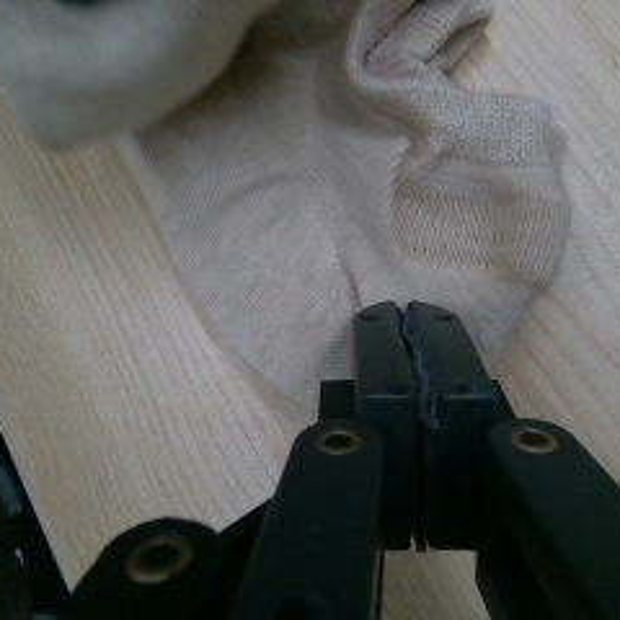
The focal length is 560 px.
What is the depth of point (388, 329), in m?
0.082
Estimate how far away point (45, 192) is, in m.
0.137
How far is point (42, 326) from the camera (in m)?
0.129
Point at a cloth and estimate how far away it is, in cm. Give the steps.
Location: (355, 182)
Endpoints: (180, 266), (547, 106)
Size in the image = √((547 − 180)² + (266 − 106)²) = 400 px
True size ≈ 8.4 cm
Depth = focal length × true size ÷ size in the image = 560 × 8.4 ÷ 400 = 11.8 cm
